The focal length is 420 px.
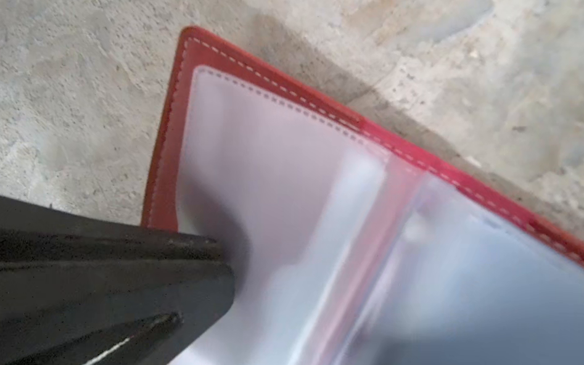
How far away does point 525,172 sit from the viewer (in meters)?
0.085

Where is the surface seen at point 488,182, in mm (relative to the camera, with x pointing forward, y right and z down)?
(90, 45, 0)

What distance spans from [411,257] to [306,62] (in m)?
0.058

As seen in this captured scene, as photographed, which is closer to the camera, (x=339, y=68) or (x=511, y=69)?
(x=511, y=69)

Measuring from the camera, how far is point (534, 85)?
0.274ft

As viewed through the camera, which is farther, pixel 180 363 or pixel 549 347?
pixel 180 363

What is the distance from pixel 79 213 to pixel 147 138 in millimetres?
49

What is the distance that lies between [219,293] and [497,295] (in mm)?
71

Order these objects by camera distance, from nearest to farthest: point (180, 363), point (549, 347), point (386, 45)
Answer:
point (549, 347)
point (386, 45)
point (180, 363)

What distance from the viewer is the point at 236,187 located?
0.423 ft

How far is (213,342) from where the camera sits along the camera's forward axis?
0.451ft

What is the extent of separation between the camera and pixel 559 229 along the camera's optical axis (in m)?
0.081

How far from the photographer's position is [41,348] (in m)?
0.078

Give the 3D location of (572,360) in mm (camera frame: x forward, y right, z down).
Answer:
(79, 58, 34)

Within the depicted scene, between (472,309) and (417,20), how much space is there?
0.066 meters

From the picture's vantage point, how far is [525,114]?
0.278 ft

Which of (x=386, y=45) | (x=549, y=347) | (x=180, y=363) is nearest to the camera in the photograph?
(x=549, y=347)

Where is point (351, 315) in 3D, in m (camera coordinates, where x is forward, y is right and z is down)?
(0.108, 0.016, 0.032)

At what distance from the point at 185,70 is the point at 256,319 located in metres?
0.078

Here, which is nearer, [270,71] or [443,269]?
[443,269]

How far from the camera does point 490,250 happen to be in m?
0.088

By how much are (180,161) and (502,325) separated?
0.349ft

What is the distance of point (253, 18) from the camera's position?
5.03 inches
